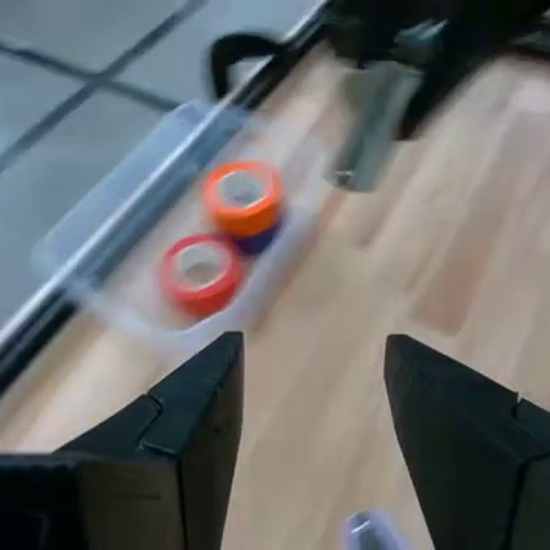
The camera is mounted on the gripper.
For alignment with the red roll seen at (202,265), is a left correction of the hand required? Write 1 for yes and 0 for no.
1
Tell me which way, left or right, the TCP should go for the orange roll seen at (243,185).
left
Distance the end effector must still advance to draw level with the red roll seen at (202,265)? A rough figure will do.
about 30 cm
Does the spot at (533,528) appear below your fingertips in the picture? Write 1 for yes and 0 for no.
1
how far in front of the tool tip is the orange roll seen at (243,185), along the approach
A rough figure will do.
about 32 cm
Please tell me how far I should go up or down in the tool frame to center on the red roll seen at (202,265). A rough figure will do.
down 7 cm
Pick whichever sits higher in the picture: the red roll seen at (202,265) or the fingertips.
the red roll seen at (202,265)
